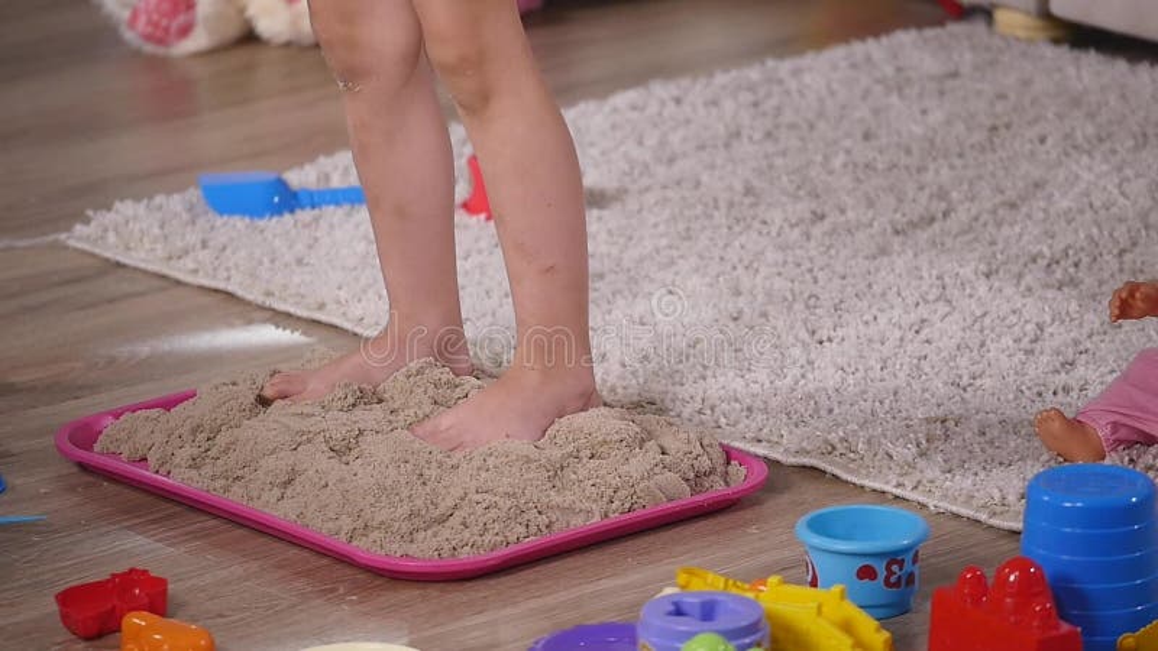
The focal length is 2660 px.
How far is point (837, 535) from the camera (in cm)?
155.4
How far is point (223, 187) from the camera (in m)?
2.426
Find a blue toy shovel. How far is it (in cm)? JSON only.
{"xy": [268, 194], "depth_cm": 241.5}
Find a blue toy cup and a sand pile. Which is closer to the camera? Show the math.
Blue toy cup: pixel (866, 554), depth ≈ 152.1 cm
Sand pile: pixel (414, 478), depth ≈ 170.0 cm
Comparison: 152.1 < 170.0
Closer to the camera: blue toy cup
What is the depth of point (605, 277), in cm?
217.3
